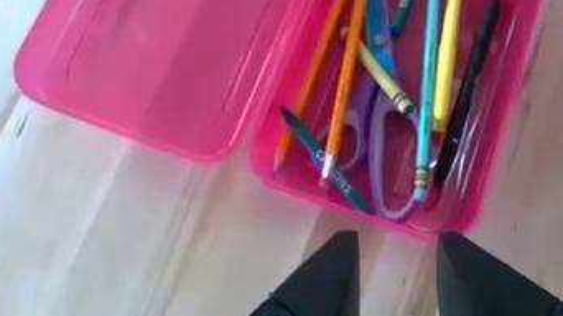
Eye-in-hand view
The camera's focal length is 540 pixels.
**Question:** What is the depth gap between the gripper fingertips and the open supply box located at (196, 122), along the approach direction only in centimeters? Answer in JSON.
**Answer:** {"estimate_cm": 24.9}

